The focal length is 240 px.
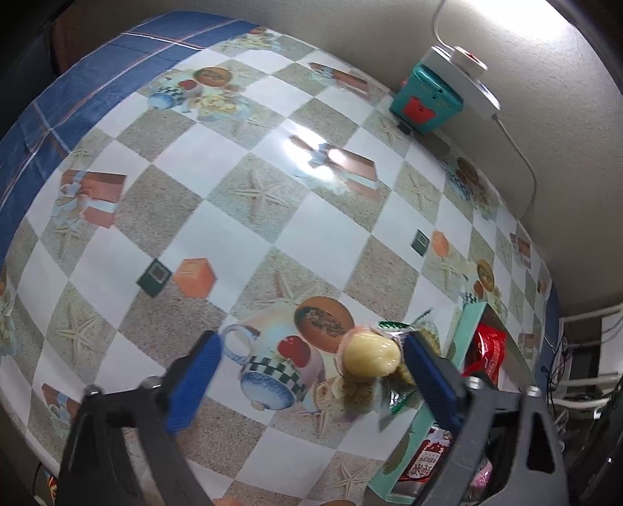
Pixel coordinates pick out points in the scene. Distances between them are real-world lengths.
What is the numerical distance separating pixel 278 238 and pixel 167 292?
0.093 m

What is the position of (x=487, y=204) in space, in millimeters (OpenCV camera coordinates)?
(290, -104, 303)

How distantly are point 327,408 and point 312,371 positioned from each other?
3.5 cm

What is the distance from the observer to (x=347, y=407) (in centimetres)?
17.0

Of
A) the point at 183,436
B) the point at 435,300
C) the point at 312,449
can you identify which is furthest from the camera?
the point at 435,300

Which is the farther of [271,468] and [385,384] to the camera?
[385,384]

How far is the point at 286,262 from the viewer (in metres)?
0.181

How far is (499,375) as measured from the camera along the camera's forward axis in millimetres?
239

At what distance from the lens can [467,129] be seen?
0.278 m

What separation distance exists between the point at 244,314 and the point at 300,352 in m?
0.050

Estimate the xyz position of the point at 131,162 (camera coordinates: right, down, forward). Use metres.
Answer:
(-0.158, -0.093, 0.153)

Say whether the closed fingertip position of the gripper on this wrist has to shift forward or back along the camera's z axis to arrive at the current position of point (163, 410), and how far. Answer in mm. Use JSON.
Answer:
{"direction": "back", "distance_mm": 81}

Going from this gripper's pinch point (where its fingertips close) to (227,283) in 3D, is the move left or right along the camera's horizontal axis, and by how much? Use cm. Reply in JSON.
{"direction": "left", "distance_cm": 5.8}

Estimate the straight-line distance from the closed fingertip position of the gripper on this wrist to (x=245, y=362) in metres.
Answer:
0.060

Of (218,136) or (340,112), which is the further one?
(340,112)

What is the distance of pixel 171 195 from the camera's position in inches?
6.35

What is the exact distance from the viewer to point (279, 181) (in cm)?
19.3

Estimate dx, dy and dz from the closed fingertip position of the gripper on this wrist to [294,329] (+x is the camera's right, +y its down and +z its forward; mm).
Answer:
(-11, 10, 42)

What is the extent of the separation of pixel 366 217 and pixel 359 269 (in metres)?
0.051

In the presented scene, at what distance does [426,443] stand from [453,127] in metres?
0.435

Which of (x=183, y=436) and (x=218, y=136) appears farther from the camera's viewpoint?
(x=218, y=136)

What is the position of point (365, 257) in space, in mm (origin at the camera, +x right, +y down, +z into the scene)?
(47, -9, 204)

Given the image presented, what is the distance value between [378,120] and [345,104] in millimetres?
48

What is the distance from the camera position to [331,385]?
171 millimetres

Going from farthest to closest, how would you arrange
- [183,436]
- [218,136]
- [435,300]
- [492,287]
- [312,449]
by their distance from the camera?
[492,287], [435,300], [218,136], [312,449], [183,436]

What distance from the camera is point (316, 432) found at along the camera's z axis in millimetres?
158

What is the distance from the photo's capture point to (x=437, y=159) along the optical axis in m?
0.280
